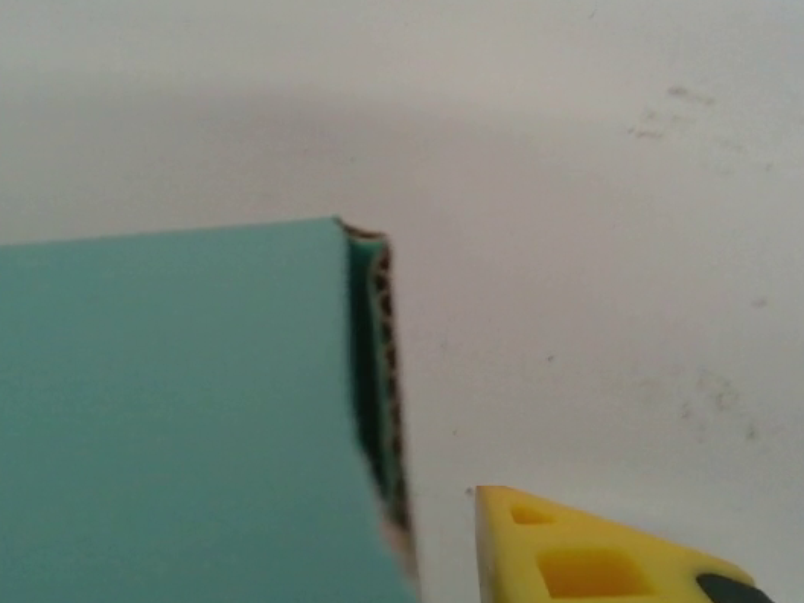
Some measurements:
Query: I need the distance from the fingertips to the teal box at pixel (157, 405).
Result: About 67 millimetres straight-line.
